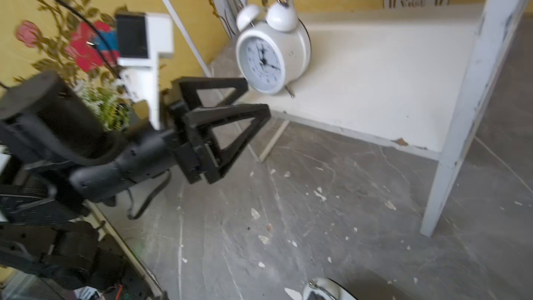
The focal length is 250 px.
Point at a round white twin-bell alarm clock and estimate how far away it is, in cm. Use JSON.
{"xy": [273, 43], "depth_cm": 26.9}
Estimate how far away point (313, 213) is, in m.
0.398
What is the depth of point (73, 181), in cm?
23.4
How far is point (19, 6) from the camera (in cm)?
52.3
